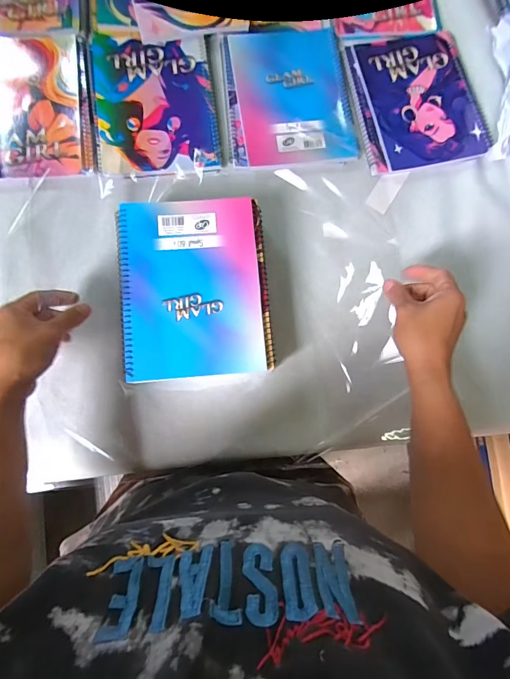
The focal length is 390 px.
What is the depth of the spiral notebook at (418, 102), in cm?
52.9
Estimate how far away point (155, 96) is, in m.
0.50
